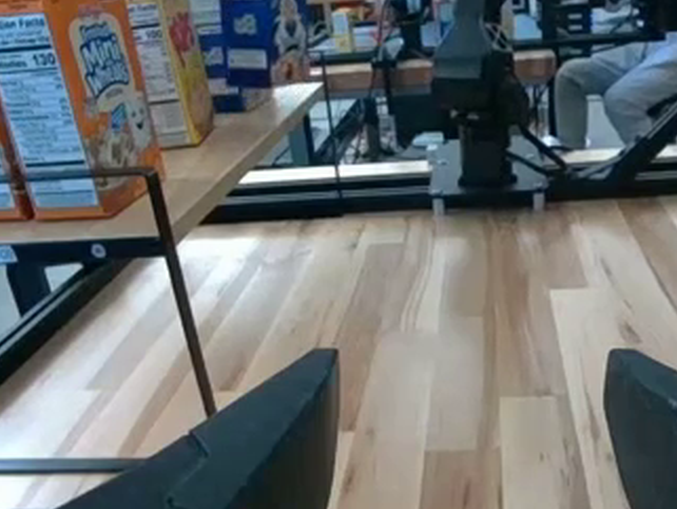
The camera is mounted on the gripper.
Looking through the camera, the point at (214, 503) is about 6 centimeters away.
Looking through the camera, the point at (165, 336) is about 57 centimeters away.
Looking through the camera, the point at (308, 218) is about 78 centimeters away.
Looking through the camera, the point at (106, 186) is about 38 centimeters away.
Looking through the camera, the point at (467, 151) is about 73 centimeters away.
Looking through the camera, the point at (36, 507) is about 40 centimeters away.
